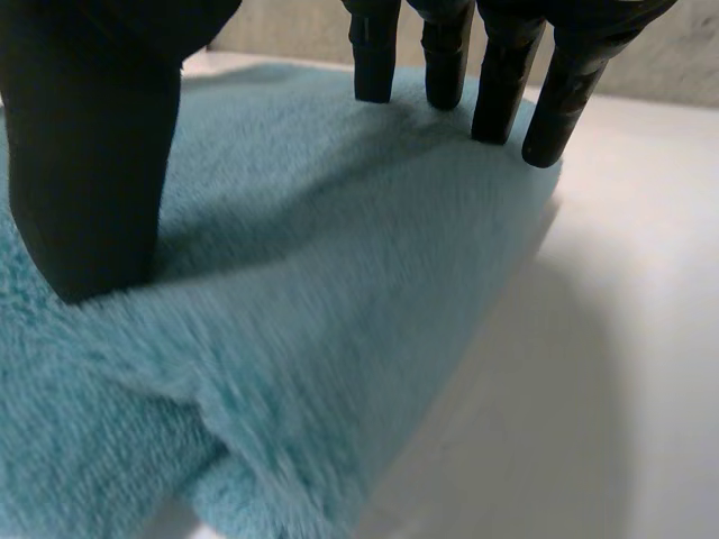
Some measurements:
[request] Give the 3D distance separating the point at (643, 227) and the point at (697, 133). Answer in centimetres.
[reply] In the real scene, the point at (643, 227) and the point at (697, 133) are separated by 21.3 cm, point to point.
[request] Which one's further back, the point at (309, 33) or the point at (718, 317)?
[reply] Checking the point at (309, 33) against the point at (718, 317), the farther from the camera turns out to be the point at (309, 33).
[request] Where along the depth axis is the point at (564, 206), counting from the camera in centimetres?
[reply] The distance from the camera to the point at (564, 206) is 25.9 cm.
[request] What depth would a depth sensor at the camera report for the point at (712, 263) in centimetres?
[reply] The z-distance from the camera to the point at (712, 263) is 21.2 cm.
